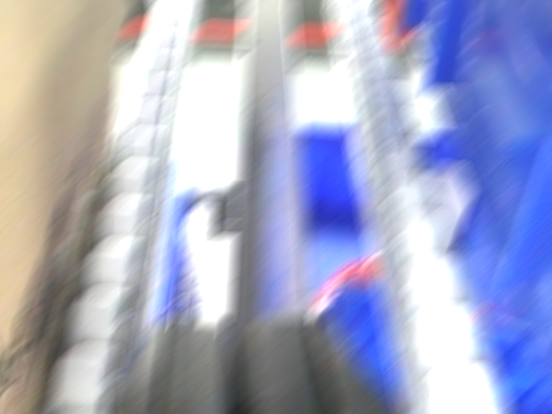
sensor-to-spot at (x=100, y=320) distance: 13.5 inches
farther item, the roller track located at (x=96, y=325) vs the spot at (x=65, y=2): the roller track located at (x=96, y=325)
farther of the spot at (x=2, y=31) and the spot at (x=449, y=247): the spot at (x=449, y=247)
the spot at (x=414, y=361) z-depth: 13.4 inches
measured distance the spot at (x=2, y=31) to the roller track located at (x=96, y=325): 7.7 inches
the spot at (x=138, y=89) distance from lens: 20.1 inches
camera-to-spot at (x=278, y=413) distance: 3.4 inches
